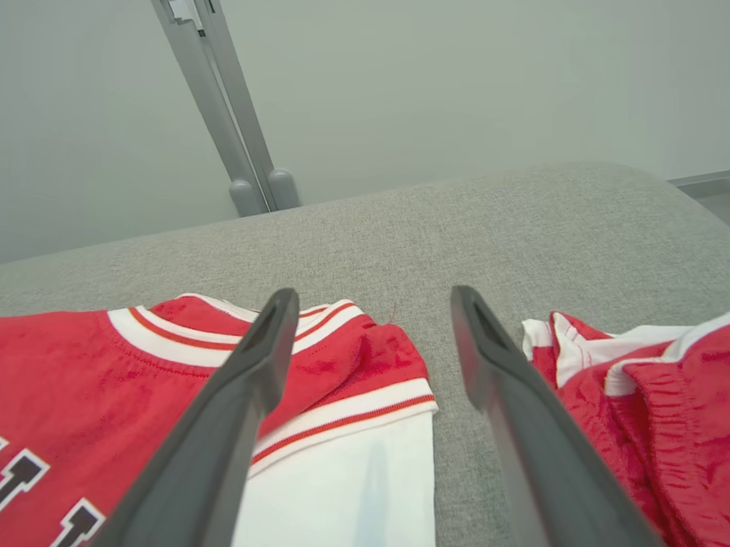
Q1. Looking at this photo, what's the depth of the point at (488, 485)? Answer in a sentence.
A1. The distance from the camera to the point at (488, 485) comes out to 16.0 cm.

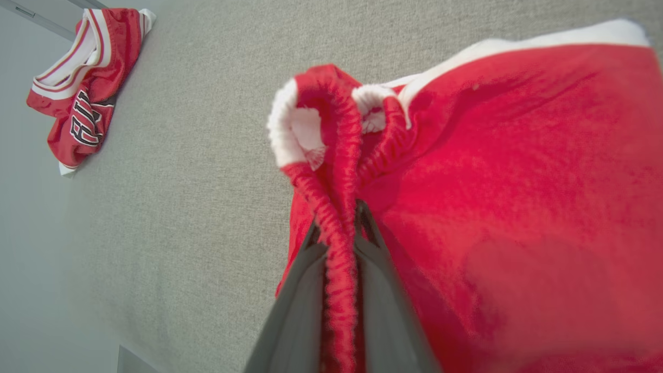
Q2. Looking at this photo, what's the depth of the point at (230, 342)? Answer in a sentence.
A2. The distance from the camera to the point at (230, 342) comes out to 18.7 cm.

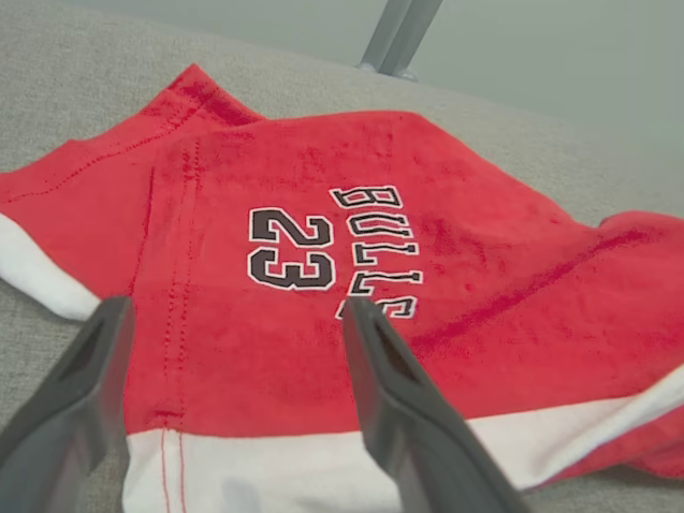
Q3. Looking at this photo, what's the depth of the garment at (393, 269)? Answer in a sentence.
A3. The distance from the camera to the garment at (393, 269) comes out to 19.1 cm.

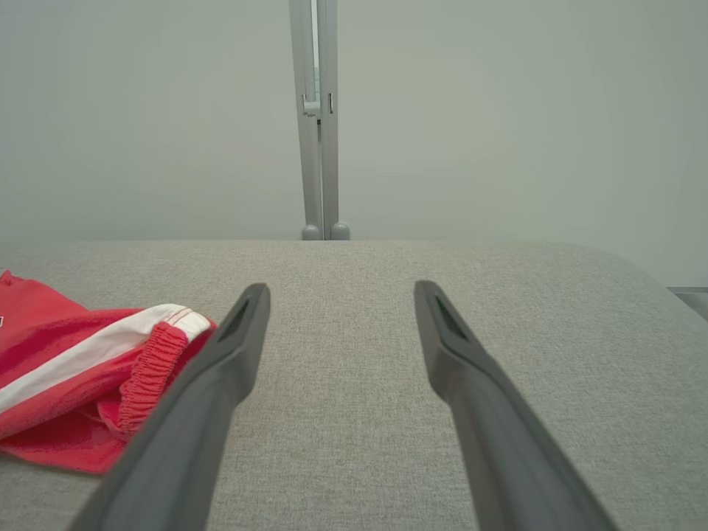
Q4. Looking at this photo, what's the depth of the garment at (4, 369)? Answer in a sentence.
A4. The distance from the camera to the garment at (4, 369) comes out to 22.1 cm.

